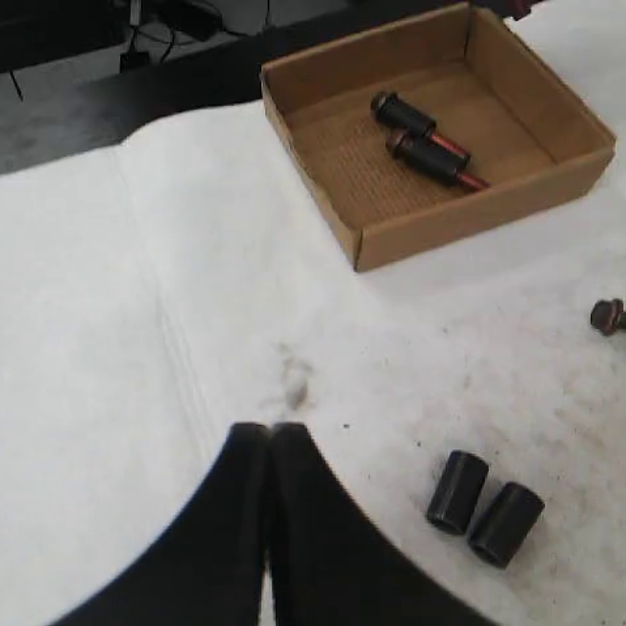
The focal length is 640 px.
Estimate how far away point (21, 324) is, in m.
0.369
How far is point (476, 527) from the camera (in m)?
0.284
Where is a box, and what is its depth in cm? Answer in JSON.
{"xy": [451, 216], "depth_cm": 35.0}
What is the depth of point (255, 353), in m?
0.347
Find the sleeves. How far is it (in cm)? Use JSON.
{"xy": [507, 524], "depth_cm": 27.7}
